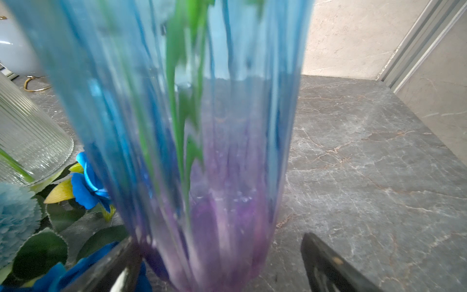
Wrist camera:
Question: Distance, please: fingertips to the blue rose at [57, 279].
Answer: Roughly 0.099 meters.

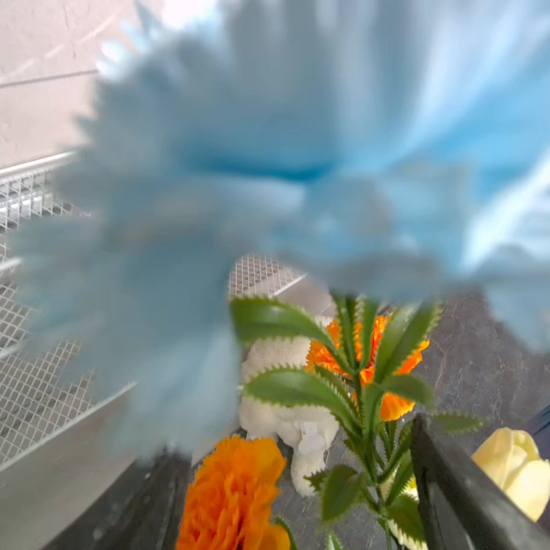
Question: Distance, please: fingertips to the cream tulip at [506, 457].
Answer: Roughly 0.128 meters.

